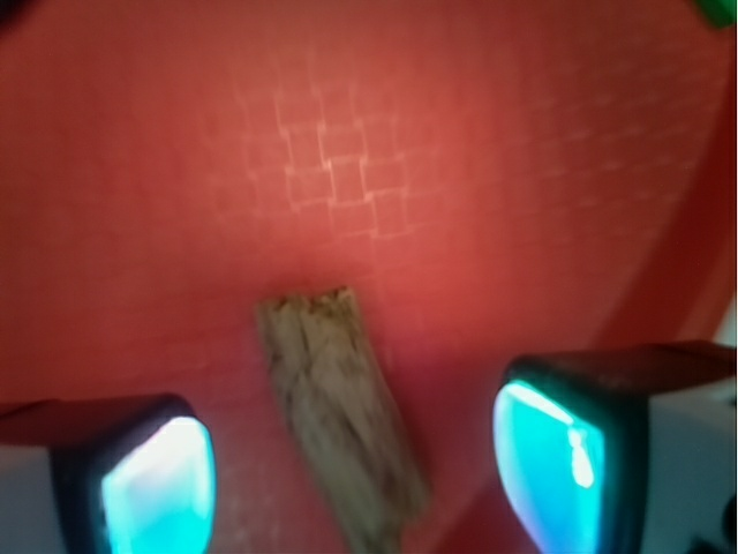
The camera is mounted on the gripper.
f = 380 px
[request] Pixel (305, 65): less than 200 millimetres from camera?
Options: Yes | No
[reply] Yes
[request] Tell me the distance from the camera to pixel (104, 391).
Options: 128 millimetres | 83 millimetres | 54 millimetres | 35 millimetres
[reply] 83 millimetres
[request] How far do you reckon pixel (638, 176) is from pixel (504, 319)?
Options: 52 millimetres | 17 millimetres | 30 millimetres
[reply] 52 millimetres
[request] How much distance lies between pixel (104, 391) and pixel (165, 212), point to point?
Options: 43 millimetres | 12 millimetres | 23 millimetres
[reply] 43 millimetres
[request] Estimate the camera's range to pixel (638, 176).
Options: 94 millimetres | 55 millimetres
[reply] 94 millimetres
[request] does the camera sit more than 60 millimetres from pixel (413, 376)
Options: Yes | No
[reply] Yes
[request] From the camera, how far is pixel (205, 95)?
Options: 39 millimetres | 81 millimetres | 56 millimetres | 115 millimetres
[reply] 81 millimetres
